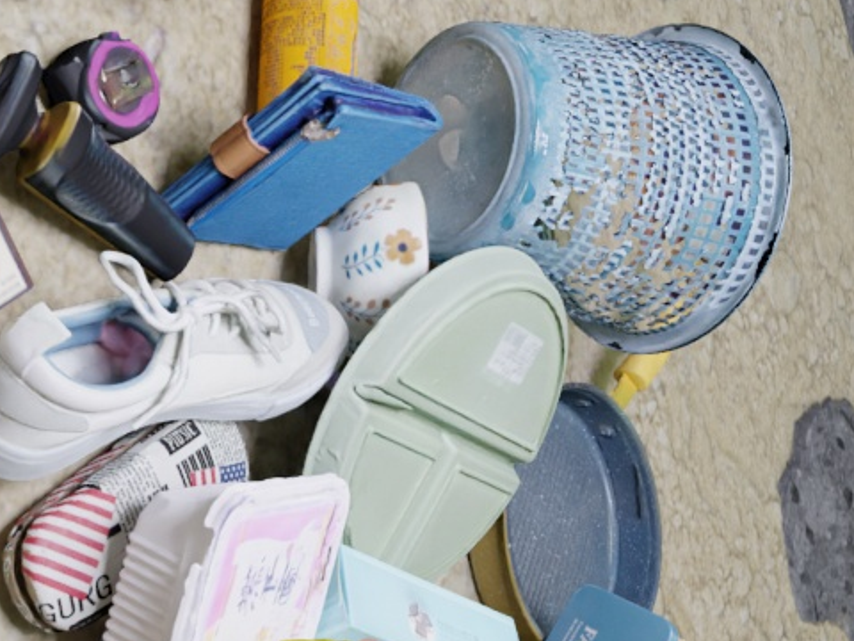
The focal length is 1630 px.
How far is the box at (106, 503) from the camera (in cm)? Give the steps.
Opposite edges: (23, 620), (234, 423)
Real size ≈ 14.6 cm
Size in the image = √((234 - 23)² + (620 - 423)²) = 289 px
Depth = focal length × real size / size in the image = 1630 × 14.6 / 289 = 82.3 cm
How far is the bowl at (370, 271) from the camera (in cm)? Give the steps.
Opposite edges: (310, 287), (422, 192)
Real size ≈ 8.6 cm
Size in the image = √((422 - 310)² + (287 - 192)²) = 147 px
Depth = focal length × real size / size in the image = 1630 × 8.6 / 147 = 95.4 cm
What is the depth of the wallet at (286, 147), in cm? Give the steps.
Opposite edges: (197, 240), (387, 87)
Real size ≈ 13.4 cm
Size in the image = √((387 - 197)² + (240 - 87)²) = 244 px
Depth = focal length × real size / size in the image = 1630 × 13.4 / 244 = 89.5 cm
